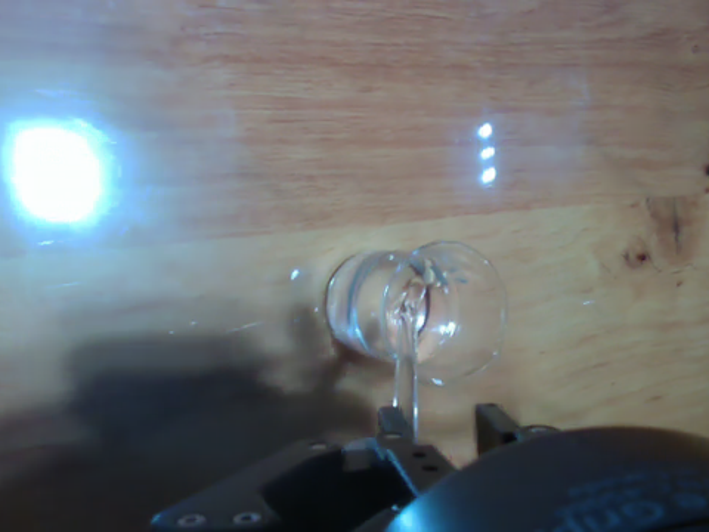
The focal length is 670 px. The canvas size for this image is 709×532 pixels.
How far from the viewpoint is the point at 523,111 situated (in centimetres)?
45.1

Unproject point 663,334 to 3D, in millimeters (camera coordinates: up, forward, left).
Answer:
(-50, 497, -224)

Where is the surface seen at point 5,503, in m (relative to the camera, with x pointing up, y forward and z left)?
(-0.123, 0.340, 0.181)

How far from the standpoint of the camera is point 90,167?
35.0 centimetres

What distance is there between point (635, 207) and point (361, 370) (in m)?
0.235

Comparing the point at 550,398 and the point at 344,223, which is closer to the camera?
the point at 344,223

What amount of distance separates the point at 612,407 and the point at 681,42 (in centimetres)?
27.0

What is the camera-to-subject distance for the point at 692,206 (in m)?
0.505

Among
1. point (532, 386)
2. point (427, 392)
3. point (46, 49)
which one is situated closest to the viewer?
point (46, 49)

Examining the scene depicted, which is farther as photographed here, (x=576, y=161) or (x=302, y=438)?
(x=576, y=161)

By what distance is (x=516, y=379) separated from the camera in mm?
453

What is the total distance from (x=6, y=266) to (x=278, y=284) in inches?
5.67

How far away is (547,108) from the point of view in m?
0.457

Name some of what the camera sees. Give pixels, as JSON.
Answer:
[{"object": "glass rod", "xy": [406, 376]}]

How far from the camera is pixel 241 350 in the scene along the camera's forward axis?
15.08 inches

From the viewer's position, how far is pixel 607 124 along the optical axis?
476 millimetres

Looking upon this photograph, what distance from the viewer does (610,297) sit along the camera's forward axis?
0.479m

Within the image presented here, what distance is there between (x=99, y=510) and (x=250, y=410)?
96mm
